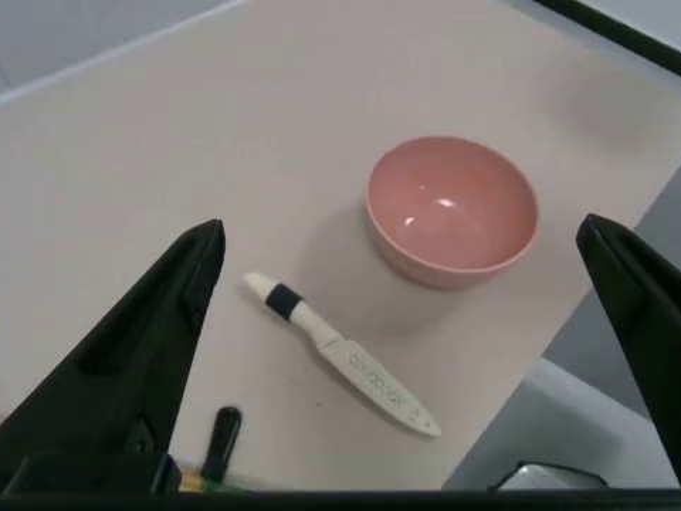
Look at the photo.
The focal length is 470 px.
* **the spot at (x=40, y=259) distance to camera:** 44.1 centimetres
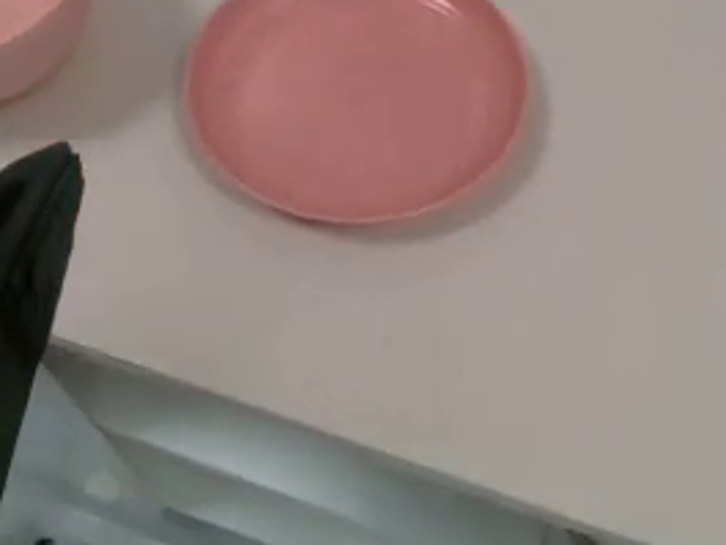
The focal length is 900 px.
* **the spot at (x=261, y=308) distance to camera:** 39.0 centimetres
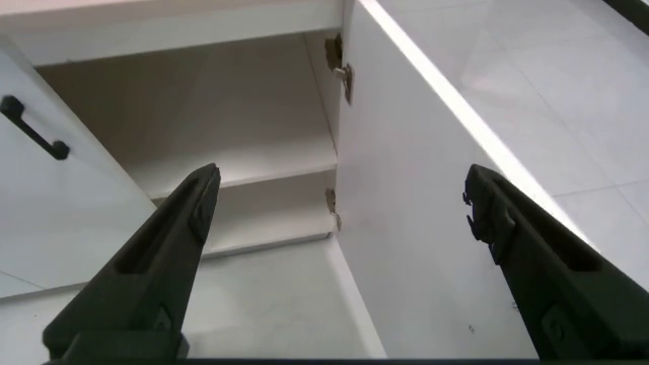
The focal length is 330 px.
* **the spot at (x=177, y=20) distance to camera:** 32.5 centimetres
